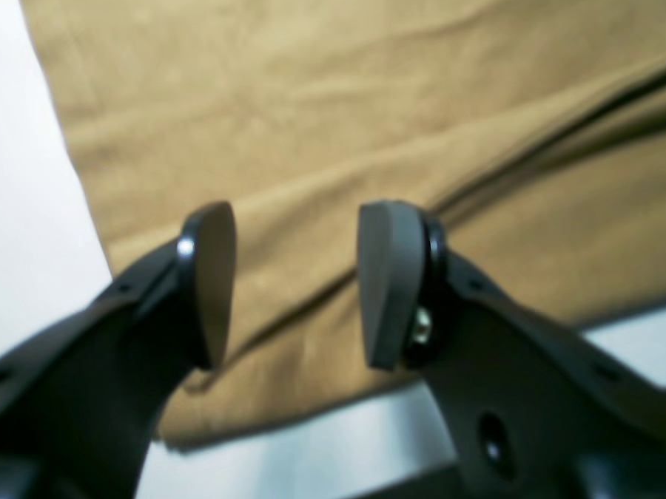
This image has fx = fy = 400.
The surface at (20, 48): less than 100 mm from camera? (yes/no) no
depth from camera for the surface at (337, 70)
Roughly is fine. Answer in a sentence. The surface at (337, 70) has a depth from the camera of 189 mm.
So which is further, the surface at (465, 326) or the surface at (184, 38)? Answer in a sentence. Looking at the surface at (465, 326) and the surface at (184, 38), the one further back is the surface at (184, 38).
How far off is the surface at (83, 7) from whoever took this picture? Roughly is fine. Answer in a sentence. Seen from the camera, the surface at (83, 7) lies at a depth of 186 mm.
